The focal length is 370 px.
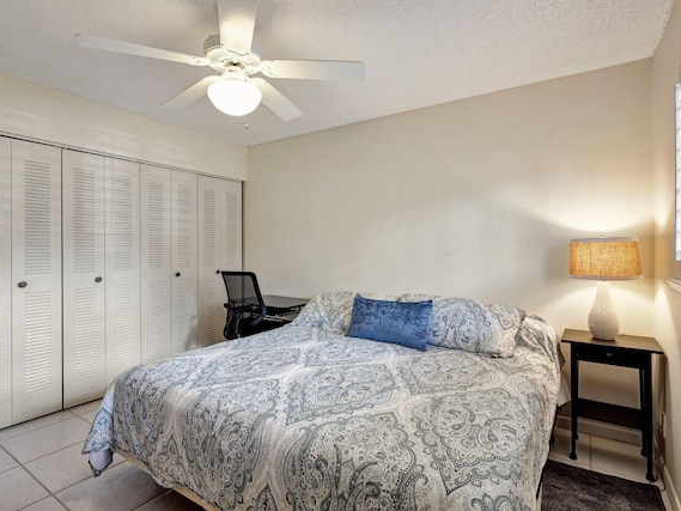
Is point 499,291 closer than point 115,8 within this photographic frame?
No

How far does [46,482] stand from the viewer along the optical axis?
6.57 feet

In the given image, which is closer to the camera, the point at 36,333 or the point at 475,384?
the point at 475,384

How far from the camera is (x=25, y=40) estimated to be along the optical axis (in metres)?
2.13

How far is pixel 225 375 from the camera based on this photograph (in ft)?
5.82

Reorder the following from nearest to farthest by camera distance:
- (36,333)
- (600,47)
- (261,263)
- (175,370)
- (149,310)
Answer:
(175,370), (600,47), (36,333), (149,310), (261,263)

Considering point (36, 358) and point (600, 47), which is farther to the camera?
point (36, 358)

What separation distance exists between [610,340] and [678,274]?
1.95ft

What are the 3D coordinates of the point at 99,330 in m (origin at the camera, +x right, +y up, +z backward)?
(-2.02, -0.63, -3.10)

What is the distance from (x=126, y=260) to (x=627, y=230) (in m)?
3.84

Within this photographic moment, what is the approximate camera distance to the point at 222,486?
139cm

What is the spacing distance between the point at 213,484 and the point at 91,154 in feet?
9.22

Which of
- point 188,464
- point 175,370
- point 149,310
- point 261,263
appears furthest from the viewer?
point 261,263

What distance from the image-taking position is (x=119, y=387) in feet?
6.13

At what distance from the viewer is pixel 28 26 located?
2.00 meters

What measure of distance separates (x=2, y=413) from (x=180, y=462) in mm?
2001

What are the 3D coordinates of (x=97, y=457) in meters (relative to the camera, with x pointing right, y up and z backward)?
(-1.23, -1.03, -1.87)

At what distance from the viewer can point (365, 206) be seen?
11.2 ft

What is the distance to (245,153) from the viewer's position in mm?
4307

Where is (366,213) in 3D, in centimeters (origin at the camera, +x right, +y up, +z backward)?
(24, 38, -340)

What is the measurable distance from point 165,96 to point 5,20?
3.36 ft

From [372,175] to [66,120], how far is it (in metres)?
2.48

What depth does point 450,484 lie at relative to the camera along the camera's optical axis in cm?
101
